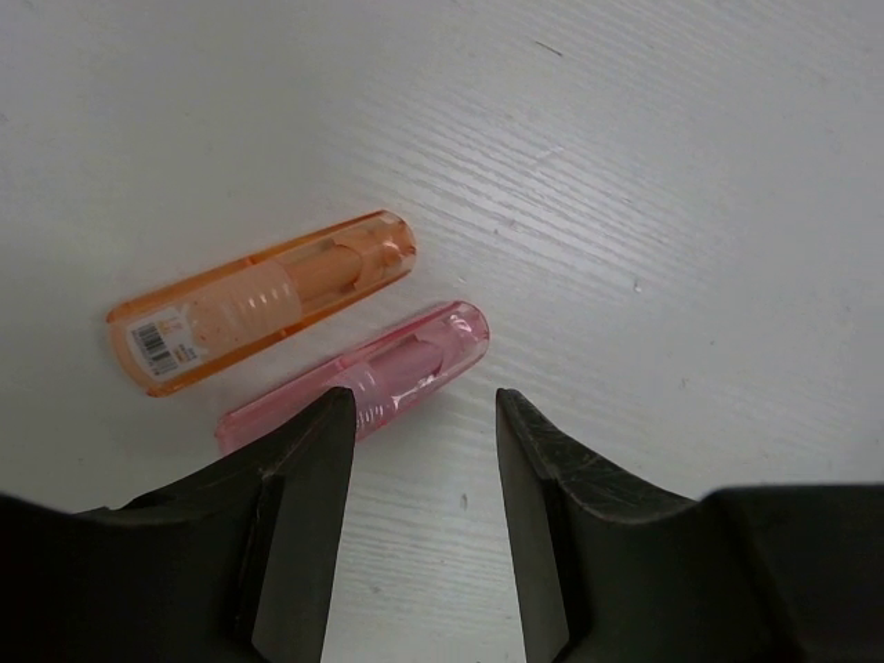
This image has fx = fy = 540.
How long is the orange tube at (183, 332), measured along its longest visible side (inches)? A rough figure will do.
About 3 inches
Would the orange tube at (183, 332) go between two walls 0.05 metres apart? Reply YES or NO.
YES
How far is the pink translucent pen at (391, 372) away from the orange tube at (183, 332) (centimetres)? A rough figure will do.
About 6 centimetres
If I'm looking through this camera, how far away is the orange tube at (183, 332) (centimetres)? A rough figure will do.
About 14 centimetres
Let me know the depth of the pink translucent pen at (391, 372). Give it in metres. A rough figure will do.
About 0.16 metres
